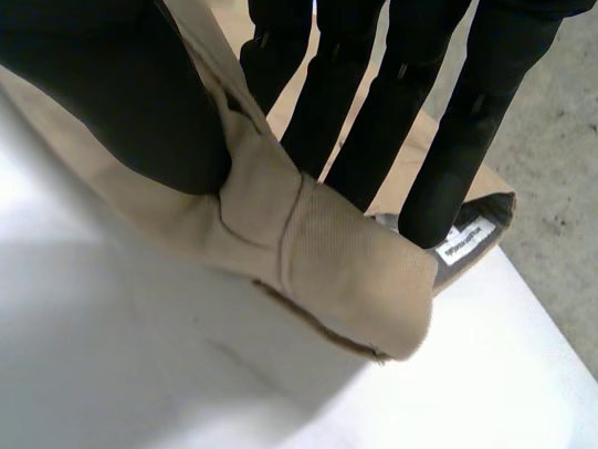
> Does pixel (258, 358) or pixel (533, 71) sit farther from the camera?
Farther: pixel (533, 71)
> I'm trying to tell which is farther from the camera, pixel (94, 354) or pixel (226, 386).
Probably pixel (226, 386).
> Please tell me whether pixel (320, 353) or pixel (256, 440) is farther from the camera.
Pixel (320, 353), it's more distant.
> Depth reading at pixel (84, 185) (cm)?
Maybe 16 centimetres.
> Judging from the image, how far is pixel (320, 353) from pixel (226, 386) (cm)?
Somewhere around 6 centimetres.
